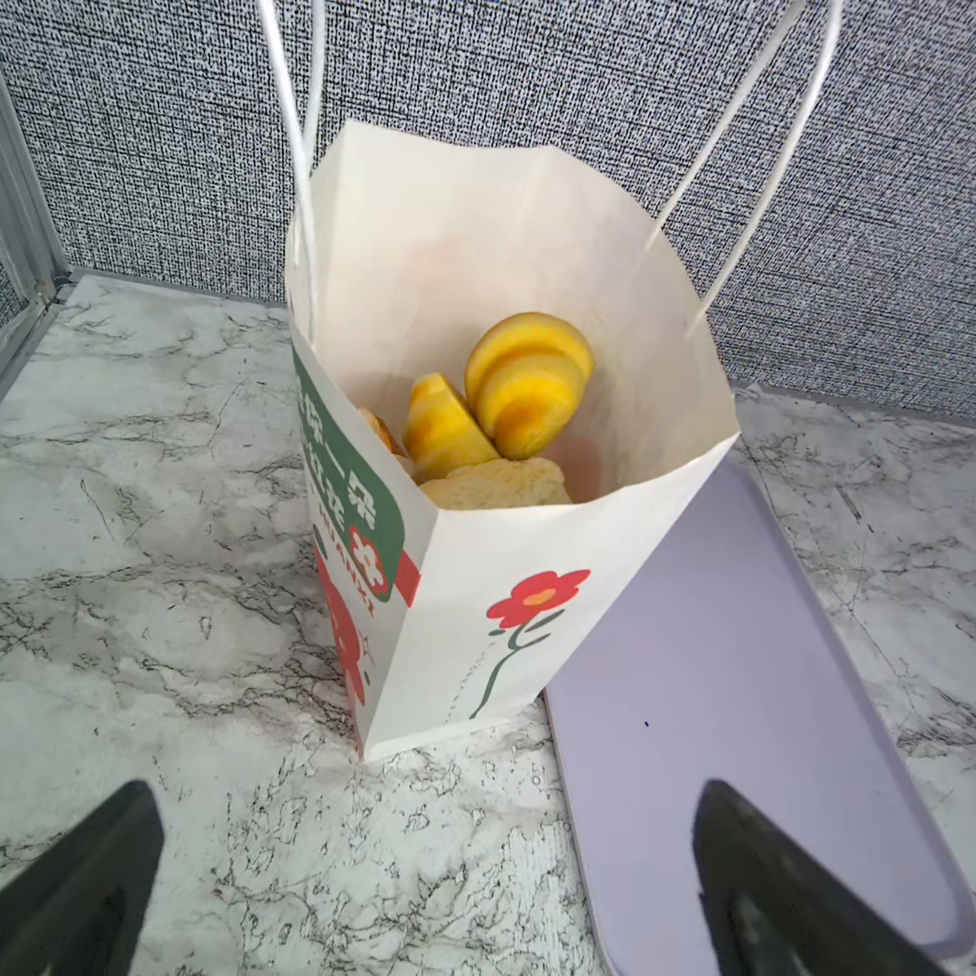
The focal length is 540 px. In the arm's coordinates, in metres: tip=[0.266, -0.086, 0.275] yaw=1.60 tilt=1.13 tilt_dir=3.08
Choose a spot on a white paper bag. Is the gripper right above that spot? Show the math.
White paper bag: pixel (437, 238)
Where the gripper would land: (324, 897)
Error right in the image ≈ 0.022 m
Error up in the image ≈ 0.264 m
Image right, in the arm's axes = (cos(yaw), sin(yaw)) = (cos(1.60), sin(1.60)) = (-0.029, 1.000)
Image up, in the arm's axes = (-sin(yaw), cos(yaw)) = (-1.000, -0.029)
Move = error right * image right + error up * image up = 0.022 * (-0.029, 1.000) + 0.264 * (-1.000, -0.029) = (-0.265, 0.014) m
Target = tip + move = (0.266, -0.086) + (-0.265, 0.014) = (0.001, -0.072) m
Distance to move = sqrt((-0.265)^2 + 0.014^2) = 0.265 m
Lined up (within 0.02 m)? 0.265 >= 0.02, so no
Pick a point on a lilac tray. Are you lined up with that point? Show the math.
Lilac tray: pixel (709, 682)
Where the gripper would land: (324, 897)
Error right in the image ≈ 0.275 m
Error up in the image ≈ 0.127 m
Image right, in the arm's axes = (cos(yaw), sin(yaw)) = (cos(1.60), sin(1.60)) = (-0.029, 1.000)
Image up, in the arm's axes = (-sin(yaw), cos(yaw)) = (-1.000, -0.029)
Move = error right * image right + error up * image up = 0.275 * (-0.029, 1.000) + 0.127 * (-1.000, -0.029) = (-0.135, 0.271) m
Target = tip + move = (0.266, -0.086) + (-0.135, 0.271) = (0.131, 0.185) m
Distance to move = sqrt((-0.135)^2 + 0.271^2) = 0.303 m
Lined up (within 0.02 m)? 0.303 >= 0.02, so no
